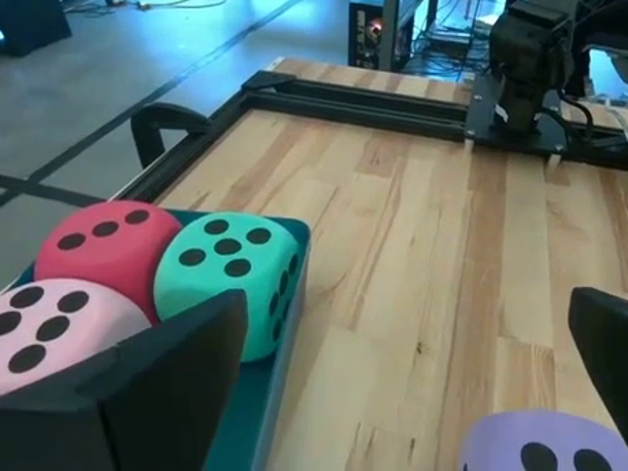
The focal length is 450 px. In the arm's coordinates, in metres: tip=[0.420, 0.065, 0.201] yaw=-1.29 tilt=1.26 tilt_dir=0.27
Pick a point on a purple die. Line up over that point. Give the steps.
Purple die: at (523, 441)
Spot straight below the gripper: below the picture
Gap right in the picture ~ 0.066 m
Gap up in the picture ~ 0.030 m
Picture right, in the arm's axes = (cos(yaw), sin(yaw)) = (cos(-1.29), sin(-1.29)) = (0.277, -0.961)
Picture up, in the arm's axes = (-sin(yaw), cos(yaw)) = (0.961, 0.277)
Move = gap right * picture right + gap up * picture up = 0.066 * (0.277, -0.961) + 0.030 * (0.961, 0.277) = (0.047, -0.055) m
Target = tip + move = (0.420, 0.065) + (0.047, -0.055) = (0.467, 0.010) m
Distance to move = sqrt(0.047**2 + (-0.055)**2) = 0.072 m
Lined up before the move (within 0.02 m)? 0.072 >= 0.02, so no
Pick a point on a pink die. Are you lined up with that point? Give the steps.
Pink die: at (59, 319)
Spot straight below the gripper: below the picture
Gap right in the picture ~ -0.185 m
Gap up in the picture ~ 0.090 m
Picture right, in the arm's axes = (cos(yaw), sin(yaw)) = (cos(-1.29), sin(-1.29)) = (0.277, -0.961)
Picture up, in the arm's axes = (-sin(yaw), cos(yaw)) = (0.961, 0.277)
Move = gap right * picture right + gap up * picture up = -0.185 * (0.277, -0.961) + 0.090 * (0.961, 0.277) = (0.035, 0.203) m
Target = tip + move = (0.420, 0.065) + (0.035, 0.203) = (0.455, 0.268) m
Distance to move = sqrt(0.035**2 + 0.203**2) = 0.206 m
Lined up (within 0.02 m)? 0.206 >= 0.02, so no
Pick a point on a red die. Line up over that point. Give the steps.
Red die: at (104, 246)
Spot straight below the gripper: below the picture
Gap right in the picture ~ -0.187 m
Gap up in the picture ~ 0.150 m
Picture right, in the arm's axes = (cos(yaw), sin(yaw)) = (cos(-1.29), sin(-1.29)) = (0.277, -0.961)
Picture up, in the arm's axes = (-sin(yaw), cos(yaw)) = (0.961, 0.277)
Move = gap right * picture right + gap up * picture up = -0.187 * (0.277, -0.961) + 0.150 * (0.961, 0.277) = (0.092, 0.221) m
Target = tip + move = (0.420, 0.065) + (0.092, 0.221) = (0.512, 0.286) m
Distance to move = sqrt(0.092**2 + 0.221**2) = 0.239 m
Lined up before the move (within 0.02 m)? 0.239 >= 0.02, so no
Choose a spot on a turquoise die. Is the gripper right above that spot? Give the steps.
Turquoise die: at (232, 251)
Spot straight below the gripper: below the picture
Gap right in the picture ~ -0.101 m
Gap up in the picture ~ 0.150 m
Picture right, in the arm's axes = (cos(yaw), sin(yaw)) = (cos(-1.29), sin(-1.29)) = (0.277, -0.961)
Picture up, in the arm's axes = (-sin(yaw), cos(yaw)) = (0.961, 0.277)
Move = gap right * picture right + gap up * picture up = -0.101 * (0.277, -0.961) + 0.150 * (0.961, 0.277) = (0.116, 0.139) m
Target = tip + move = (0.420, 0.065) + (0.116, 0.139) = (0.536, 0.204) m
Distance to move = sqrt(0.116**2 + 0.139**2) = 0.181 m
Lined up (within 0.02 m)? 0.181 >= 0.02, so no
